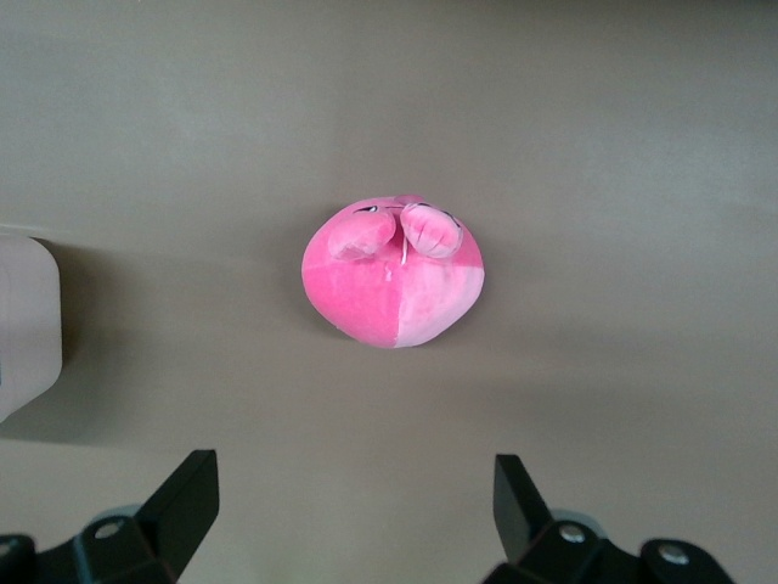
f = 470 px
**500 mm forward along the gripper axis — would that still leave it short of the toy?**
no

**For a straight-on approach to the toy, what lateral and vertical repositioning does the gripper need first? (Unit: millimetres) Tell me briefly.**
About 15 mm right and 49 mm up.

